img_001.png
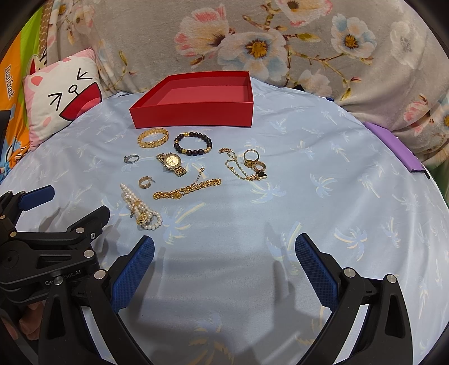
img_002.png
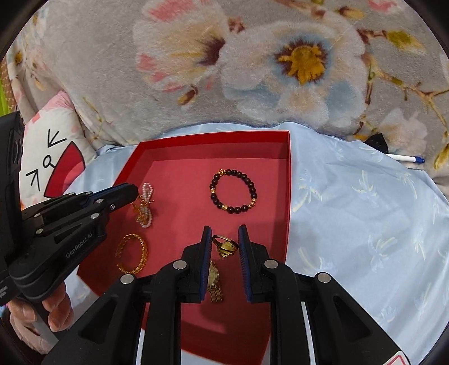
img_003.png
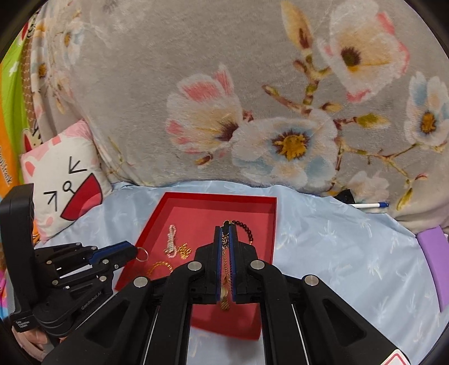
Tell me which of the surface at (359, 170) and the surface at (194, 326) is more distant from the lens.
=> The surface at (359, 170)
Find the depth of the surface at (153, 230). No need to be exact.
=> 334 mm
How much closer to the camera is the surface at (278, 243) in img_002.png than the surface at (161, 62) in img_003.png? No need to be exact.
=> 65 mm
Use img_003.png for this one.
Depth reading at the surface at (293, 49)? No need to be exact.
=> 173 mm
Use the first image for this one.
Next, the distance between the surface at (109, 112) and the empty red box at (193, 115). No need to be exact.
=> 320 mm
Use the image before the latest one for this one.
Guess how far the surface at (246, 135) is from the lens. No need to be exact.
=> 210 mm
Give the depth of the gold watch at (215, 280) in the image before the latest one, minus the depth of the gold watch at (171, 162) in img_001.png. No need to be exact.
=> -56 mm
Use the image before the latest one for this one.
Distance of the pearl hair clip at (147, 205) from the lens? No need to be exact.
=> 236 mm
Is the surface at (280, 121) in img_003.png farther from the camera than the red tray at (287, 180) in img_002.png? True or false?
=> True
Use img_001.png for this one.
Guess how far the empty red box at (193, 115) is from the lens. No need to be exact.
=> 289 mm
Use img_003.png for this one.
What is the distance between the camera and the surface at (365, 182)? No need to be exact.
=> 294 mm
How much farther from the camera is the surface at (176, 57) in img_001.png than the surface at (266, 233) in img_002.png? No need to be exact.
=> 264 mm
